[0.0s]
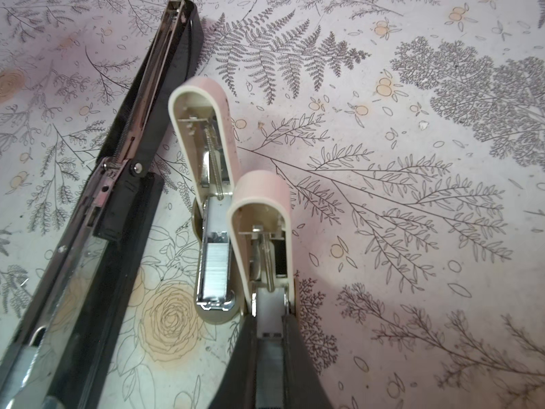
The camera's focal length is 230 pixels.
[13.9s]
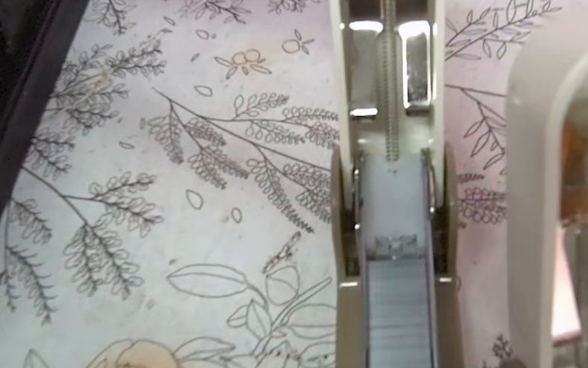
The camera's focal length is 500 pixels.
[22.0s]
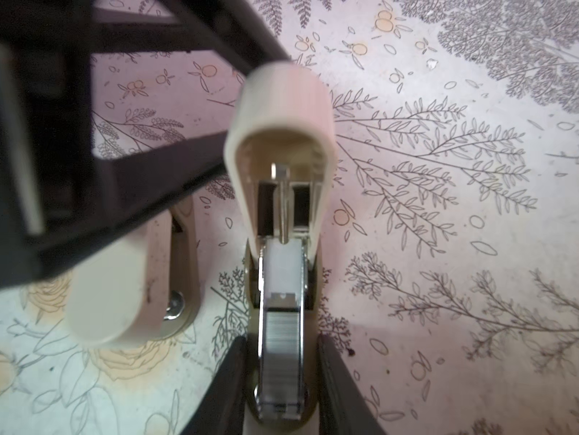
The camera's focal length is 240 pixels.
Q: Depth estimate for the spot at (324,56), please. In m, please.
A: Roughly 0.140 m.
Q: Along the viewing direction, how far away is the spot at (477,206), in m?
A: Roughly 0.118 m.
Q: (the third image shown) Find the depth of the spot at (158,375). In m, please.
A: Roughly 0.097 m.
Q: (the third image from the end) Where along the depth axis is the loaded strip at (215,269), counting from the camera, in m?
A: Roughly 0.119 m.
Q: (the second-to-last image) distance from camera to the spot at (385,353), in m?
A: Roughly 0.093 m.
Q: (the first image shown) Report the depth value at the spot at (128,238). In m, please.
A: Roughly 0.136 m.
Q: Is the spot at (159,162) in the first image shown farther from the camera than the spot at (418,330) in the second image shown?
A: Yes.
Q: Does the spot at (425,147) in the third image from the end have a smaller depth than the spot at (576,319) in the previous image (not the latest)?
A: No.
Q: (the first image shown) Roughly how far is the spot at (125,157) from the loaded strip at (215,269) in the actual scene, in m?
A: Roughly 0.084 m.
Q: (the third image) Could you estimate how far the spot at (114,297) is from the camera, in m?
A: Roughly 0.067 m.
